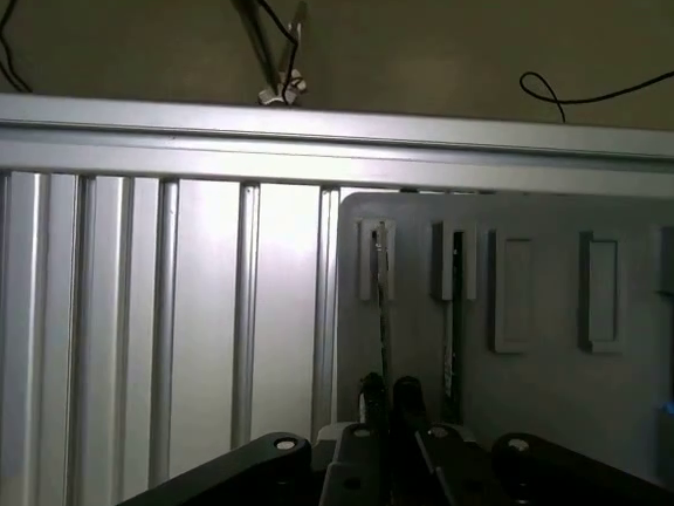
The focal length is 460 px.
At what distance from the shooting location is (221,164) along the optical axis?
0.23m

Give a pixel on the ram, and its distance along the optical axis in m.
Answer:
(383, 305), 0.203 m

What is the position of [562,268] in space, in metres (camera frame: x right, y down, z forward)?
(0.109, 0.008, 0.219)

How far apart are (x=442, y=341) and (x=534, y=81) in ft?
3.51

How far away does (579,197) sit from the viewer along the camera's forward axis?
22.7 centimetres

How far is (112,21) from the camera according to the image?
1085 millimetres

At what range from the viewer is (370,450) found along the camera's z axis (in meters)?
0.10

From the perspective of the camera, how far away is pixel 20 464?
0.730 feet

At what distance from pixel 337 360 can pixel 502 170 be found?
125 mm

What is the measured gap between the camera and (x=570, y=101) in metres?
1.09

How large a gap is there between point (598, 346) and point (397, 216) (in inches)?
4.46

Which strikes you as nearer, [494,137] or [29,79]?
[494,137]

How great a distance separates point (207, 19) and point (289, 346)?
1.09 metres

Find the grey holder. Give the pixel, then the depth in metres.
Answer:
(538, 405), 0.218 metres

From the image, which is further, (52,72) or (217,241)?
(52,72)

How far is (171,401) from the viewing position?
0.737ft

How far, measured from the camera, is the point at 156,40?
3.564 feet

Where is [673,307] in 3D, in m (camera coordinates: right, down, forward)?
(0.166, 0.027, 0.220)

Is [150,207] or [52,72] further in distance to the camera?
[52,72]
